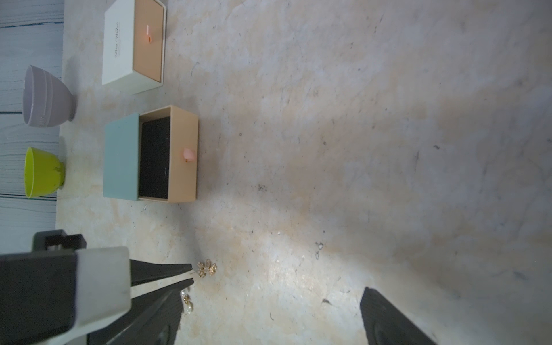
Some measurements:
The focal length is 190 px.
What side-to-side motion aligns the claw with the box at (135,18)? Maybe 0.159 meters left.
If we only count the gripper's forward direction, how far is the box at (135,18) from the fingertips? Approx. 0.212 meters.
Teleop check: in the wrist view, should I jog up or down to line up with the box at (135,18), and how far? Approximately 0.146 meters up.
